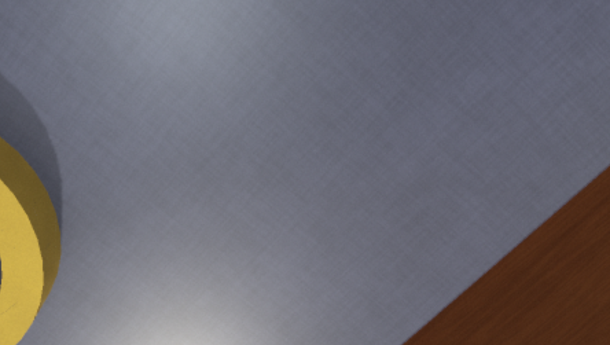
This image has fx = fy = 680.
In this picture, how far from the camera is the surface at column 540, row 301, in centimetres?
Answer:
76.4 cm
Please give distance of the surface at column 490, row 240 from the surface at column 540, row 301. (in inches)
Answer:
21.0 in
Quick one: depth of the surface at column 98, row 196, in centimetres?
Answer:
26.0 cm
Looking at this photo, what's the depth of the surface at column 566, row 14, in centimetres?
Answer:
24.7 cm
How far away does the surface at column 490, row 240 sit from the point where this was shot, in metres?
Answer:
0.276 m
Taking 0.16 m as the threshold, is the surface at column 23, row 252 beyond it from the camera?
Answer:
yes
